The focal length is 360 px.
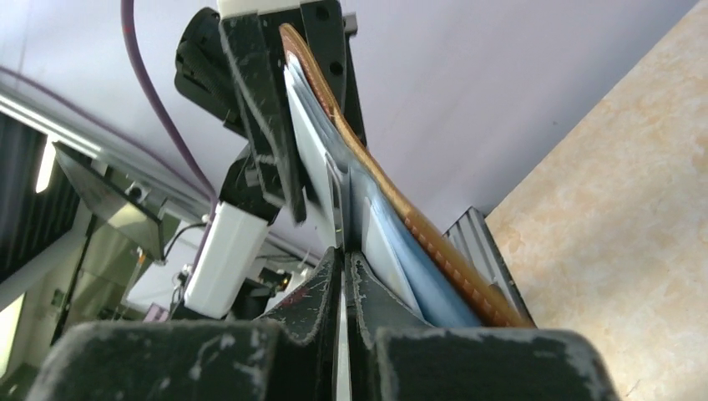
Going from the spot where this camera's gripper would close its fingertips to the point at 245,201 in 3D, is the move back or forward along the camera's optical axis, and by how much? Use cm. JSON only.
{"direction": "forward", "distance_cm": 19.1}

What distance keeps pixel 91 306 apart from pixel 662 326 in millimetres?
5447

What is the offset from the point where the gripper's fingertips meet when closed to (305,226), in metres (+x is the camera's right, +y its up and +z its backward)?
(-0.099, -0.029, -0.609)

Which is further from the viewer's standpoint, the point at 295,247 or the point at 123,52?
the point at 295,247

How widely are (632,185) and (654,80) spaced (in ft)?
0.547

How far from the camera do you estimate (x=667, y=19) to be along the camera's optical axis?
1.744 ft

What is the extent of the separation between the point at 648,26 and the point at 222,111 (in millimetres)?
630

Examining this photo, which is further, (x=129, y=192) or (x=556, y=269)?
(x=129, y=192)

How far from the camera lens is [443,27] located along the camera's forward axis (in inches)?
22.21

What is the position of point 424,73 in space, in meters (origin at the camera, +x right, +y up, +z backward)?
(0.117, 0.215, -0.601)

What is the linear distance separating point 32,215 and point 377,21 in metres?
4.175

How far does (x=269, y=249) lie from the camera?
770 millimetres

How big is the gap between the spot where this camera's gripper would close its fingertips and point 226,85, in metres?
0.197

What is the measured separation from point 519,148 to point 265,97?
1.943 ft

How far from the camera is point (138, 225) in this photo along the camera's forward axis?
654 mm

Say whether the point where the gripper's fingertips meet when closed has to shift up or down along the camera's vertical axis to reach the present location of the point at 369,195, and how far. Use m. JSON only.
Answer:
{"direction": "up", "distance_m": 0.023}

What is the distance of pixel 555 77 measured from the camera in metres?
0.587

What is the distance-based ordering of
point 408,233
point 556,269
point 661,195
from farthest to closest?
point 556,269
point 661,195
point 408,233

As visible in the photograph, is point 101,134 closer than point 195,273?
No

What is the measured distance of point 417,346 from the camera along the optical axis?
33 mm

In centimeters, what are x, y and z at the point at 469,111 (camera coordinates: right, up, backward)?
(20.1, 15.9, -62.8)

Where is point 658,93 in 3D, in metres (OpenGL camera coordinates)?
(0.396, 0.142, -0.465)

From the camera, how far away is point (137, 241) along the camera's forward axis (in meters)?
0.753

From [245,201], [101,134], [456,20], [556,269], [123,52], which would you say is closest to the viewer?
[245,201]

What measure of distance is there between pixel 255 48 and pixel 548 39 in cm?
54.5

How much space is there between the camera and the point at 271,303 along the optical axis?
496mm

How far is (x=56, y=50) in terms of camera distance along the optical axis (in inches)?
24.07
